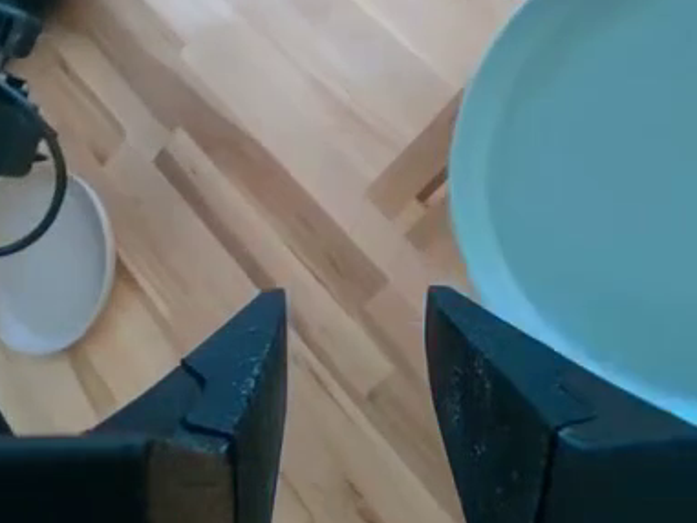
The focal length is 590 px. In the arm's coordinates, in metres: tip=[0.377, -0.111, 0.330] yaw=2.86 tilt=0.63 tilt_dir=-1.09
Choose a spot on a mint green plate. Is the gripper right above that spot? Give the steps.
Mint green plate: pixel (663, 160)
Going straight down, the gripper lands at: (490, 286)
Error right in the image ≈ 0.062 m
Error up in the image ≈ 0.047 m
Image right, in the arm's axes = (cos(yaw), sin(yaw)) = (cos(2.86), sin(2.86)) = (-0.961, 0.278)
Image up, in the arm's axes = (-sin(yaw), cos(yaw)) = (-0.278, -0.961)
Move = error right * image right + error up * image up = 0.062 * (-0.961, 0.278) + 0.047 * (-0.278, -0.961) = (-0.073, -0.028) m
New position = tip + move = (0.377, -0.111) + (-0.073, -0.028) = (0.304, -0.139) m
Distance to move = sqrt((-0.073)^2 + (-0.028)^2) = 0.078 m
Lined up (within 0.02 m)? 0.078 >= 0.02, so no
